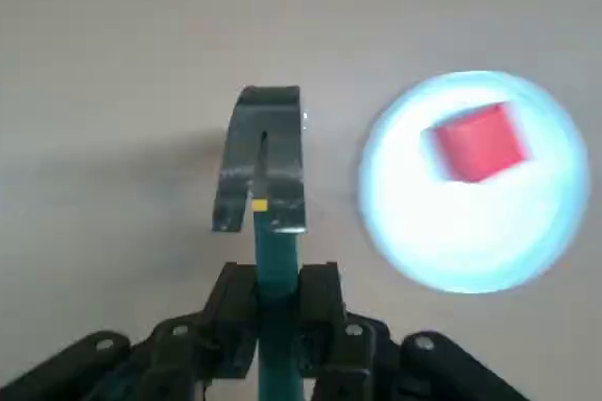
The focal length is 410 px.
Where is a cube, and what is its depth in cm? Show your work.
Pixel: (478, 141)
Edges: (442, 159), (517, 129)
Span in pixels = sqrt((517 - 442)^2 + (159 - 129)^2) = 81 px
Real span ≈ 6.0 cm
Depth = focal length * real span / span in pixels = 410 * 6.0 / 81 = 30.4 cm
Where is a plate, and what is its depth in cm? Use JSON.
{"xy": [461, 240], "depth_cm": 34.4}
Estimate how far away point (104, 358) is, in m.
0.091
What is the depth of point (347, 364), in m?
0.087
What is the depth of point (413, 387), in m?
0.091
